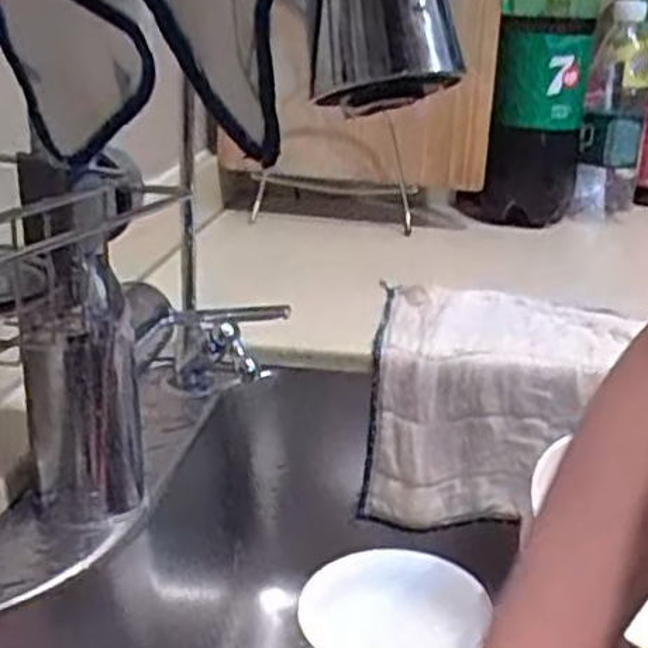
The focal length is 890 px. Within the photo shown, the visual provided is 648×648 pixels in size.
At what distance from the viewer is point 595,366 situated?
1.892 feet

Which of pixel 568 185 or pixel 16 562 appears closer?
pixel 16 562

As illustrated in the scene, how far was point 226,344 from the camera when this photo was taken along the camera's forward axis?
0.566 m

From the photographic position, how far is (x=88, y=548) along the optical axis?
41.8cm

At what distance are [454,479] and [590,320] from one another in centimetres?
15.2

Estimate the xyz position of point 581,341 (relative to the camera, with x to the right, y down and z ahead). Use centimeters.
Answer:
(17.8, 1.2, 60.9)

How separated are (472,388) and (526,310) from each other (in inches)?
4.03

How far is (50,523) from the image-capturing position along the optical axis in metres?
0.437

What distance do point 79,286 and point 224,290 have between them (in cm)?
48.5

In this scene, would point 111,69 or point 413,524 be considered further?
point 413,524

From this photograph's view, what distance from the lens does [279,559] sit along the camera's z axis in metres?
0.646

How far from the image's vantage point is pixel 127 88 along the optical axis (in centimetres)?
35.1

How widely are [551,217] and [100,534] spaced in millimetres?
641

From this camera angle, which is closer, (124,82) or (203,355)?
(124,82)

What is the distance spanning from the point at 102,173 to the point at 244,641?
1.188 ft

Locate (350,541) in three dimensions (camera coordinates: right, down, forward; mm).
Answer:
(20, 164, 664)

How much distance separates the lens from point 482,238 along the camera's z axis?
36.96 inches

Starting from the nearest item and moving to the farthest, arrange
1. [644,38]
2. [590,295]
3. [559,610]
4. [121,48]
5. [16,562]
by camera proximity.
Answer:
[121,48], [559,610], [16,562], [644,38], [590,295]

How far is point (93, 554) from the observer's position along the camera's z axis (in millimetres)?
416

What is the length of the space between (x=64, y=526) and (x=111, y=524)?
0.88 inches

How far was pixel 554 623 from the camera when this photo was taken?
36.5 centimetres

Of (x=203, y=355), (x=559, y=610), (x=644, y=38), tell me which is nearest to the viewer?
(x=559, y=610)

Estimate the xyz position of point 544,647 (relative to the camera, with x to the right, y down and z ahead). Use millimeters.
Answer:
(92, 135, 361)
